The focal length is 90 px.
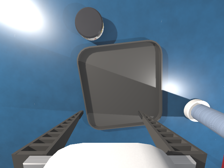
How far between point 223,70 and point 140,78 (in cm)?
31.4

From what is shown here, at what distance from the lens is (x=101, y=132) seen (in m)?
0.40

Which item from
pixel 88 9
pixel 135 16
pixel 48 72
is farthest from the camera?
pixel 48 72

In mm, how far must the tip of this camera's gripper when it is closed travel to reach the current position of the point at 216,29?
461

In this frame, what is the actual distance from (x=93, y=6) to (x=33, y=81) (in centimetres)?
34.1

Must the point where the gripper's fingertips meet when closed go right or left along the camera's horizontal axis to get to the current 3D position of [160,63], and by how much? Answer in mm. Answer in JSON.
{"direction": "right", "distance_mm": 172}

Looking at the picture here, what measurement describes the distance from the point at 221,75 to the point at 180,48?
0.20 m

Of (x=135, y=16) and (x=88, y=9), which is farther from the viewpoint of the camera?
(x=135, y=16)

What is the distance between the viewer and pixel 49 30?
311 mm

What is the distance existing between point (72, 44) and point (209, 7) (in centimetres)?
46.8

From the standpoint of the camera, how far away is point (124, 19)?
0.31 metres

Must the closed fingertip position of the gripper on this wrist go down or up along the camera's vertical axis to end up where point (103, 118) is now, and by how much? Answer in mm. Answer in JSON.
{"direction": "down", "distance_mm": 96}

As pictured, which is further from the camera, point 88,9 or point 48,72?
point 48,72

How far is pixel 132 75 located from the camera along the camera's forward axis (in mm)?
343

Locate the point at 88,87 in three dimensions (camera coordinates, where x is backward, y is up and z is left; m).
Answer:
(-0.350, -0.015, 0.088)

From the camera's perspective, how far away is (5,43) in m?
0.32

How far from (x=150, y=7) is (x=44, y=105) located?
517 millimetres

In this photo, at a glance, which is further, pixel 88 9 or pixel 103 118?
pixel 103 118

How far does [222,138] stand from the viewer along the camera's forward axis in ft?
1.35

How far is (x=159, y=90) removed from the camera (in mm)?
354

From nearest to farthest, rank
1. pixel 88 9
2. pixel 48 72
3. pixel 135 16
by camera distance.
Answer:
pixel 88 9
pixel 135 16
pixel 48 72

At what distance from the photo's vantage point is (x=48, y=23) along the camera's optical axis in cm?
30.6

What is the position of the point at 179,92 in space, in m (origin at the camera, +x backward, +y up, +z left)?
(-0.362, -0.032, -0.265)

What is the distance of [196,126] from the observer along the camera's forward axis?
39.5 cm

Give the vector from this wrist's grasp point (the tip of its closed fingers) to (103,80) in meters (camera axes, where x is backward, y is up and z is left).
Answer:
(-0.199, 0.059, 0.027)

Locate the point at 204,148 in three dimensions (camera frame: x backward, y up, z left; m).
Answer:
(-0.419, -0.289, -0.418)

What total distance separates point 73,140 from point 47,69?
0.31 metres
